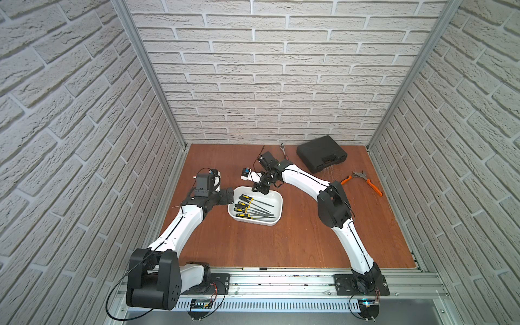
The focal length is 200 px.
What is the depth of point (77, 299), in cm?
57.6
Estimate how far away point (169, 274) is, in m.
0.408
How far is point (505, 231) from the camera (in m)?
0.553
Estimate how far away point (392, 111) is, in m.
1.033
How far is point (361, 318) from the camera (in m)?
0.700
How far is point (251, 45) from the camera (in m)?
0.826
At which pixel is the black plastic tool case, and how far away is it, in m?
(317, 155), 1.139 m
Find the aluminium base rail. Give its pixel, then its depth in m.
(283, 292), 0.752 m
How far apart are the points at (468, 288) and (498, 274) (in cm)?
12.9
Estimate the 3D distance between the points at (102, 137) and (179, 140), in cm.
56.1
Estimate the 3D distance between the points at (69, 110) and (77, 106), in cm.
2.9
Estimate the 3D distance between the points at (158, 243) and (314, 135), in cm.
100.4
